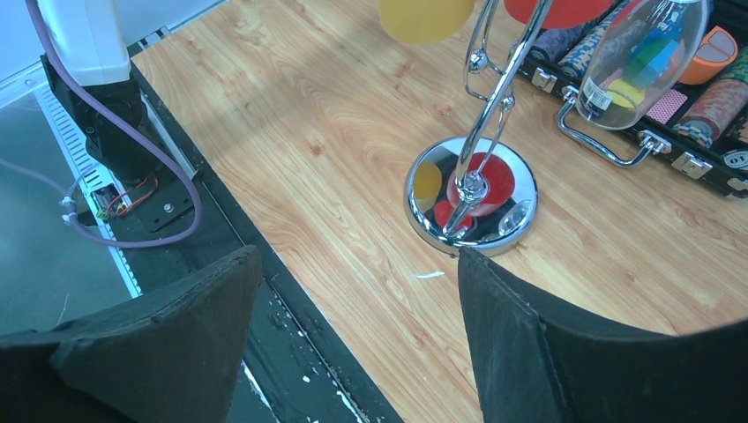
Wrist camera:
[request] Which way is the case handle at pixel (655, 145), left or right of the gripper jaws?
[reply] right
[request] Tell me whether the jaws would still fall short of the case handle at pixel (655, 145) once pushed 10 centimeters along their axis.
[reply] yep
